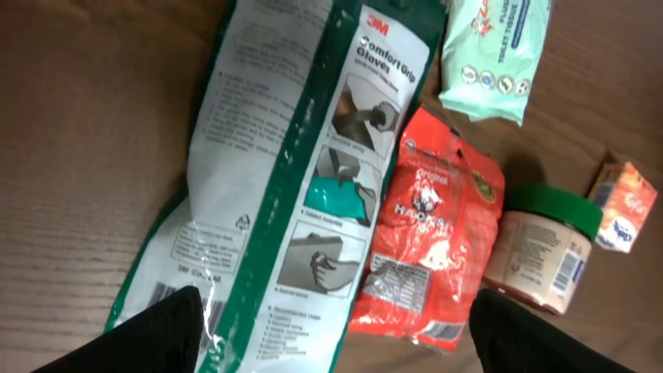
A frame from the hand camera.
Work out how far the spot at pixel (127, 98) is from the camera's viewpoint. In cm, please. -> approximately 18.3 cm
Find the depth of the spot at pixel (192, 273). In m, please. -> approximately 0.171 m
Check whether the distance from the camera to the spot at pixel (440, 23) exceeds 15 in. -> nope
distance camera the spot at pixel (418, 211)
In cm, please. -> approximately 22.2 cm
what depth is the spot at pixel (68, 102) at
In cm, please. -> approximately 17.3 cm
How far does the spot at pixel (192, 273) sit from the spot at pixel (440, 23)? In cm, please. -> approximately 22.6 cm
